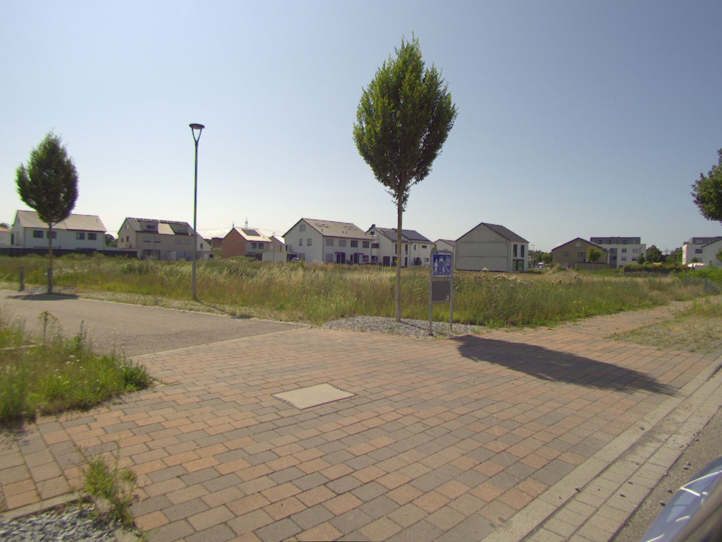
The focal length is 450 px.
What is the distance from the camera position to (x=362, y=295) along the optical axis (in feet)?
40.5

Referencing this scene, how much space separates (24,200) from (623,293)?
22.0 metres

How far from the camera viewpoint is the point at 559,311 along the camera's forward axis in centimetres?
1186

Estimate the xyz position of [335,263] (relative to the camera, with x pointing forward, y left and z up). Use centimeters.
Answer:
(7218, 422, 110)

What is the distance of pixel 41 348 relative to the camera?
5603 millimetres

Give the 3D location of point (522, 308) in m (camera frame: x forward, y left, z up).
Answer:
(10.78, -3.78, -0.84)

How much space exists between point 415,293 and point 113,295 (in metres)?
10.4

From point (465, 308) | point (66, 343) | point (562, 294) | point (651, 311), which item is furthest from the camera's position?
point (651, 311)

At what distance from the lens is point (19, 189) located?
16.2 metres

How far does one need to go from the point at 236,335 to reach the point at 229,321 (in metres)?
2.08

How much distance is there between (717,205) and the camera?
16.3m

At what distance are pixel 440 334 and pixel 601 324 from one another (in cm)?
461

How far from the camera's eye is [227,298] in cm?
1392

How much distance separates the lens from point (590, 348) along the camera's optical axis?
7.98m

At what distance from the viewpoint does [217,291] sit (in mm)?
14443

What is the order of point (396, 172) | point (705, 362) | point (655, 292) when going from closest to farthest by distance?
point (705, 362) → point (396, 172) → point (655, 292)

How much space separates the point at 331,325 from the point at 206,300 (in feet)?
20.8

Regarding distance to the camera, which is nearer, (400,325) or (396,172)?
(400,325)

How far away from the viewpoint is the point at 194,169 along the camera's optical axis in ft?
46.9

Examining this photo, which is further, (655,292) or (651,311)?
(655,292)

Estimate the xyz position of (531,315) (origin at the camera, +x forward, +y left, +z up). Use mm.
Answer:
(10846, -4010, -992)

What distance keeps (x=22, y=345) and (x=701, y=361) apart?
9.83 m

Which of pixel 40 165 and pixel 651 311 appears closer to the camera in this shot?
pixel 651 311
